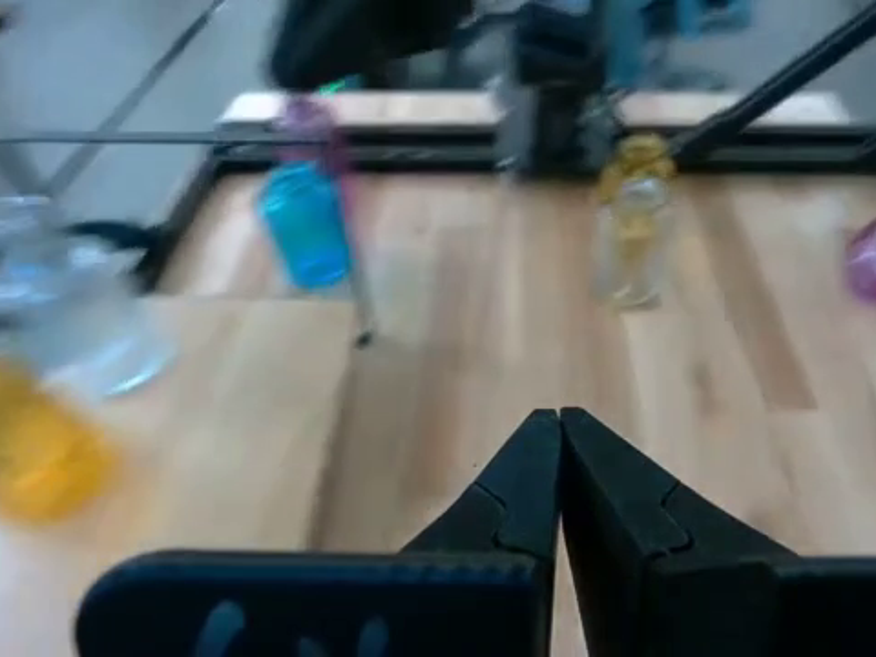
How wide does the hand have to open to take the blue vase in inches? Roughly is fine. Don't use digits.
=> two inches
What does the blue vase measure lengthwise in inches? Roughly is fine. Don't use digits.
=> four inches
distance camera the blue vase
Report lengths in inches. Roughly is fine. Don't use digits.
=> eighteen inches
